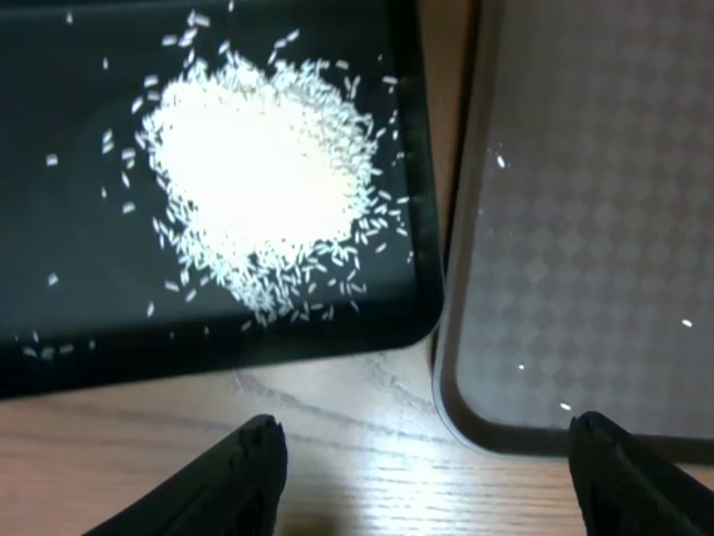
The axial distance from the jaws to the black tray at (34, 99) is 17.2 centimeters.
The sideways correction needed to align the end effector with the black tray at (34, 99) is 18.7 centimeters to the left.
